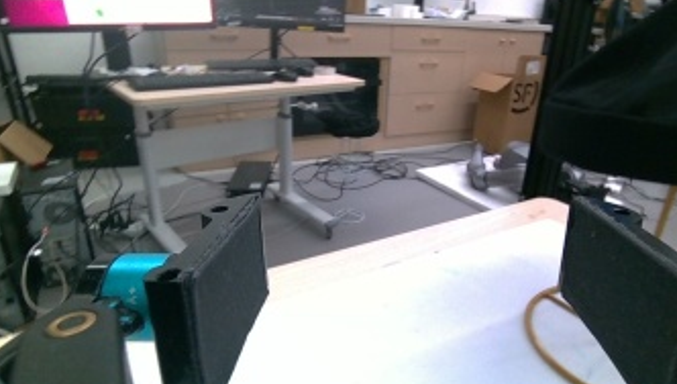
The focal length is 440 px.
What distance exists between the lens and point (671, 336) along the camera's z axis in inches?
2.60

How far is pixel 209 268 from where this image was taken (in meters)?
0.078

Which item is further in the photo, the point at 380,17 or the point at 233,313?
the point at 380,17

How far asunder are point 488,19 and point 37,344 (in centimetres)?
364.7

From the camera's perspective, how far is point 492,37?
3077mm

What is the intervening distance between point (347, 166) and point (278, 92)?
127.9 cm

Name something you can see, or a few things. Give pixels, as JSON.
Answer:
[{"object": "ring", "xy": [551, 360]}]

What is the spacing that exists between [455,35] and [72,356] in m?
3.179

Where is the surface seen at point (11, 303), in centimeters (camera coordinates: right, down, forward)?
(-90.2, 30.9, 128.0)

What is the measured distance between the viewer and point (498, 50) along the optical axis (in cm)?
313.1

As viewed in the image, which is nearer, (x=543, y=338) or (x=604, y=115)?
(x=604, y=115)

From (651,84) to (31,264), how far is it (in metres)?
1.575

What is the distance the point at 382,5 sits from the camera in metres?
3.083

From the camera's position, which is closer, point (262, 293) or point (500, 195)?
point (262, 293)

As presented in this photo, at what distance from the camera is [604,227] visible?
8.7 centimetres

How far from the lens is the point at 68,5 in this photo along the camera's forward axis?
4.497 ft

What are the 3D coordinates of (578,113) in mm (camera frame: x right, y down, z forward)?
(143, -47, 255)

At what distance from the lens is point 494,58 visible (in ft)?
10.300
